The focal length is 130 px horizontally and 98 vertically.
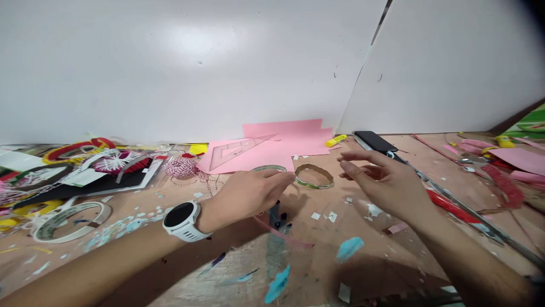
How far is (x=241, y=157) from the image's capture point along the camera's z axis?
43.9 cm

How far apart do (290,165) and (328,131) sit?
0.280m

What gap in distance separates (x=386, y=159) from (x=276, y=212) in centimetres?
25.2

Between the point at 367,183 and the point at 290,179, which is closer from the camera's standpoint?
the point at 367,183

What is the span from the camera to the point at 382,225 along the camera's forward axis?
0.912ft

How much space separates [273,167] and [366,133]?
453 millimetres

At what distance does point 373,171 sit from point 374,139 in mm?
359

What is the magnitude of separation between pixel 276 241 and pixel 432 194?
0.412 m

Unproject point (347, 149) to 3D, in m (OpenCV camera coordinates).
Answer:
(0.295, -0.023, 0.513)

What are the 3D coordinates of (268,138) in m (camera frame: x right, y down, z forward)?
(-0.016, -0.076, 0.497)

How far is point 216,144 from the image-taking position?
0.503 metres

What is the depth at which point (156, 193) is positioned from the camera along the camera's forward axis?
0.344m

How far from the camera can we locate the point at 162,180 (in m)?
0.375

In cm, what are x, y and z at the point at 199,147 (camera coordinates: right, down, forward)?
(-27.2, -3.1, 50.5)

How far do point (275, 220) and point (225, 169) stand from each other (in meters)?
0.225

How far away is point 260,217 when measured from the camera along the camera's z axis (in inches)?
11.30

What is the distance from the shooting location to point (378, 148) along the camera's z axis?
452 millimetres

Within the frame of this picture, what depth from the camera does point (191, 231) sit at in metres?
0.166

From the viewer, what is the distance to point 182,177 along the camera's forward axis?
1.246 feet
